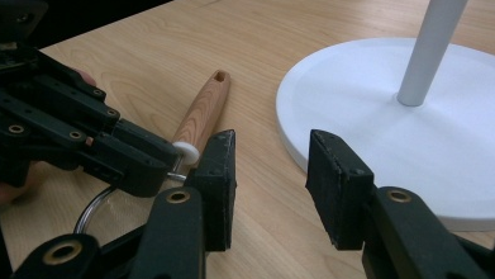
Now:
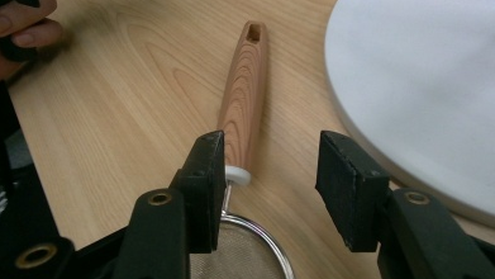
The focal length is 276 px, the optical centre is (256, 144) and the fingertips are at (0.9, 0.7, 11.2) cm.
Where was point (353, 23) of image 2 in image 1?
[296, 87]
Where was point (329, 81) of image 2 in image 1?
[278, 121]
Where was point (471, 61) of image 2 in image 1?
[373, 116]
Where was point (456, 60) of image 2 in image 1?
[364, 114]
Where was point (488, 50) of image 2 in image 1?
[381, 110]
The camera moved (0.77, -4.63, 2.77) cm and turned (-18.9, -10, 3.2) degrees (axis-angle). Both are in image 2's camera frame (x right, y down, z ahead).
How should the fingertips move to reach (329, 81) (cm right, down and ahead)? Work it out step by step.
In image 1: (278, 121)
Lens distortion: small
Corrected for the turn = (278, 121) rotated by (18.9, 10, -3.2) degrees = (328, 18)
Disparity in y = 18 - 81 = -63 px
Pixels from centre = 18 - 144 = -126 px
Depth = (focal length * move down - pixels from centre * move ahead) / disparity = (276 * (-4.63) - (-126) * 2.77) / (-63) = (-1277.88 - (-349.02)) / (-63) = -928.86 / (-63) = 14.7 cm
Right of the camera = (x - centre x) * depth / focal length = (329 - 256) * 14.7 / 276 = 3.9 cm
Down from the camera = (y - centre y) * depth / focal length = (81 - 144) * 14.7 / 276 = -3.4 cm
From the fingertips = (right, down, depth) - fingertips = (3.9, -3.4, 14.7) - (0.9, 0.7, 11.2) = (3.0, -4.1, 3.5) cm
Would closing now pinch that exact spot? no
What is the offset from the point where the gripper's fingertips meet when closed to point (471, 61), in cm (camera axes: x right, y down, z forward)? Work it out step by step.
In image 1: (373, 116)
Lens distortion: small
Corrected for the turn = (373, 116) rotated by (18.9, 10, -3.2) degrees = (447, -1)
Disparity in y = -1 - 61 = -62 px
Pixels from centre = -1 - 144 = -145 px
Depth = (focal length * move down - pixels from centre * move ahead) / disparity = (276 * (-4.63) - (-145) * 2.77) / (-62) = (-1277.88 - (-401.65)) / (-62) = -876.23 / (-62) = 14.1 cm
Right of the camera = (x - centre x) * depth / focal length = (471 - 256) * 14.1 / 276 = 11.0 cm
Down from the camera = (y - centre y) * depth / focal length = (61 - 144) * 14.1 / 276 = -4.2 cm
From the fingertips = (right, down, depth) - fingertips = (11.0, -4.2, 14.1) - (0.9, 0.7, 11.2) = (10.1, -4.9, 2.9) cm
Would closing now pinch that exact spot? no
